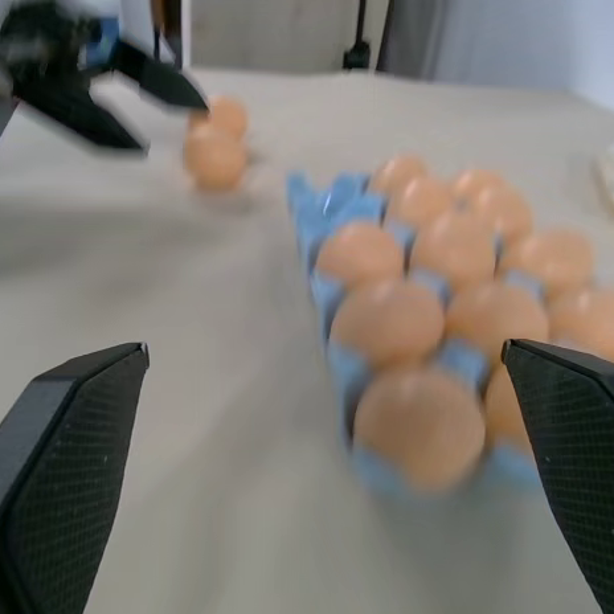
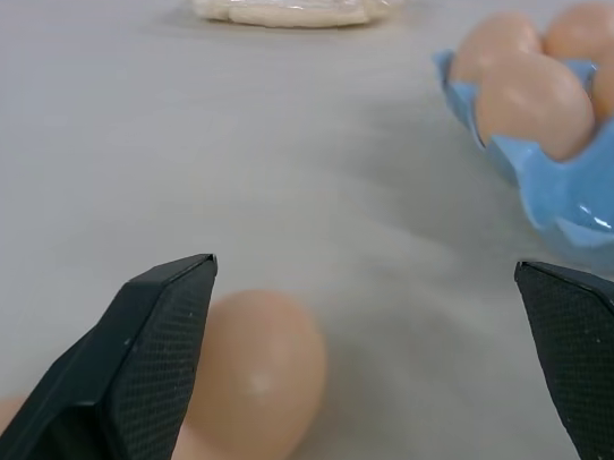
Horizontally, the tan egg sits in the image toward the right.
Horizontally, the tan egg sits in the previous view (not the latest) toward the right.
